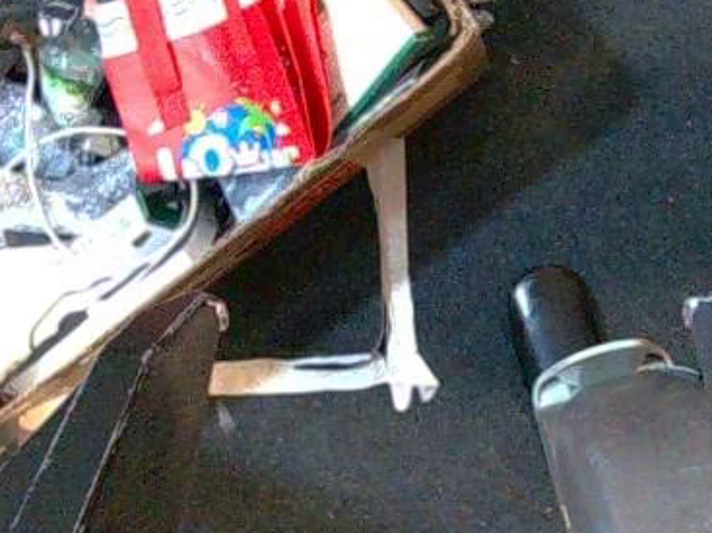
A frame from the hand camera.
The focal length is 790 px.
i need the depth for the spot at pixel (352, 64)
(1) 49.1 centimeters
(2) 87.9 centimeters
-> 1
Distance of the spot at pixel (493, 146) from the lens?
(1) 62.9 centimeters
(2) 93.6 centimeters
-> 1
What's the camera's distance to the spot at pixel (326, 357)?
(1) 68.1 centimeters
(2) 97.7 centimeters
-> 1
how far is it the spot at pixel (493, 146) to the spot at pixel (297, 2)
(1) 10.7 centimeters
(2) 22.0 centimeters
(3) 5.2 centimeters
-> 2
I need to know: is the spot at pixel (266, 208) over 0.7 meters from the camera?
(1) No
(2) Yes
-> 1
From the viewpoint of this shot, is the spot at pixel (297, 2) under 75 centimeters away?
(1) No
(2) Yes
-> 2
